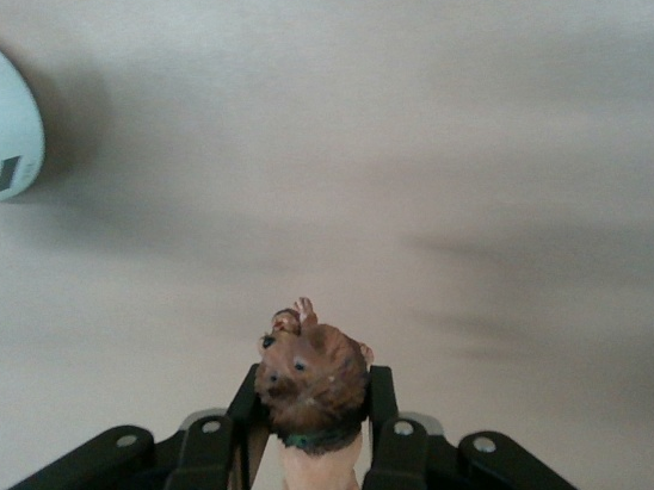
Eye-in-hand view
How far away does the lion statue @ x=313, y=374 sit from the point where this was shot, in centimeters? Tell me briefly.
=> I'd say 12.6 centimeters.
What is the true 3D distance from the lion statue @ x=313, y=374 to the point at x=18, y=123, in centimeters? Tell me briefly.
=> approx 27.5 centimeters
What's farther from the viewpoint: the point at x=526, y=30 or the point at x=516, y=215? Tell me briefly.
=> The point at x=516, y=215 is farther.
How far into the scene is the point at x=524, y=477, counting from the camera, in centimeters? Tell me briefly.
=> That's 9.6 centimeters.
